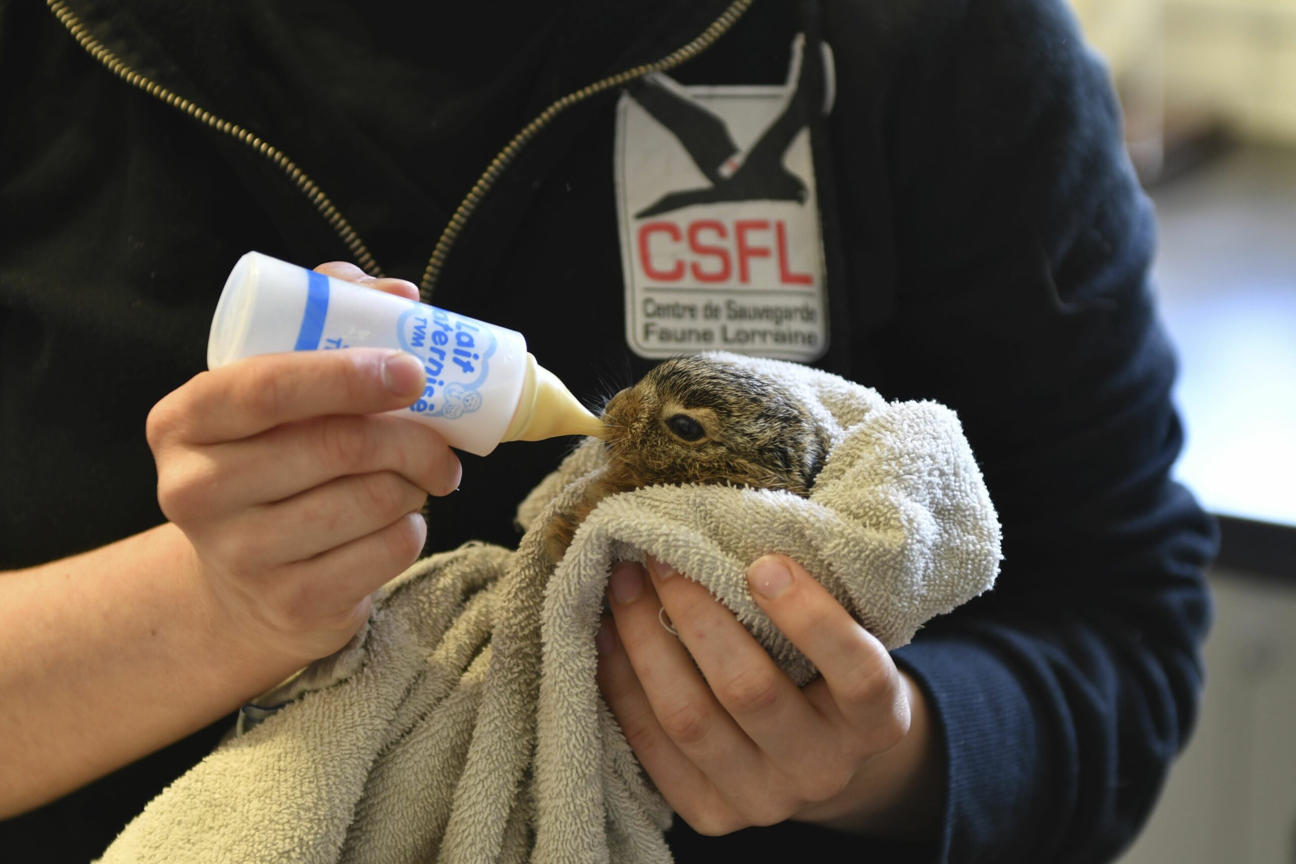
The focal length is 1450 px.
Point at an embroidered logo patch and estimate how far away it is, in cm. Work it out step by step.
Location: (722, 216)
Edges: (722, 87), (725, 348)
Apparent span = sqrt((725 - 722)^2 + (348 - 87)^2) = 261 px
True span ≈ 9.9 cm
Distance = focal length * true span / apparent span = 1450 * 9.9 / 261 = 55.0 cm
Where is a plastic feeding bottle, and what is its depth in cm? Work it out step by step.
Location: (445, 346)
Edges: (227, 288), (600, 424)
Apparent span = sqrt((600 - 227)^2 + (424 - 288)^2) = 397 px
True span ≈ 11.3 cm
Distance = focal length * true span / apparent span = 1450 * 11.3 / 397 = 41.3 cm
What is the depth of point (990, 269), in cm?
57.0
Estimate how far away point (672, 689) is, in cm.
45.3
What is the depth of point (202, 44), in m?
0.509
